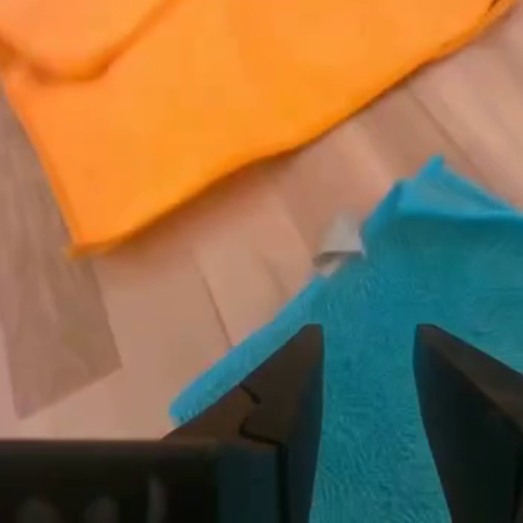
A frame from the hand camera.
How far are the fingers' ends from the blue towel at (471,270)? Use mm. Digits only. 85
